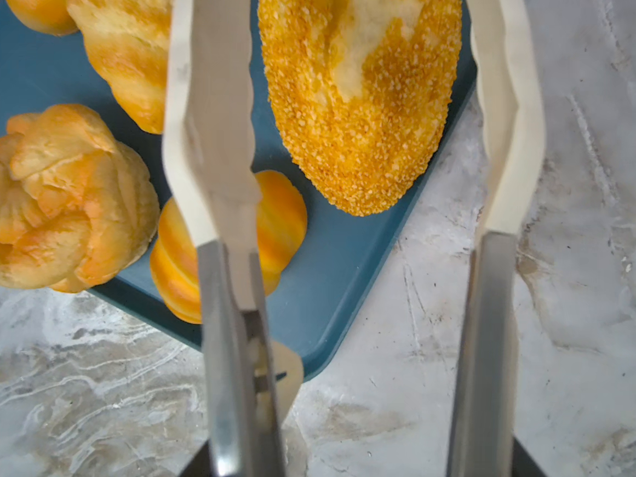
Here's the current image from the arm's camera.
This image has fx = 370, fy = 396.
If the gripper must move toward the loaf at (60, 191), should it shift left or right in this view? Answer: Left
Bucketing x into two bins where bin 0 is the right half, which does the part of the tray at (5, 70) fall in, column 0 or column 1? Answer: Column 1
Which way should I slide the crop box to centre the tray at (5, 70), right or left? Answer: Left
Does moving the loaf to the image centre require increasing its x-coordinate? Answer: Yes
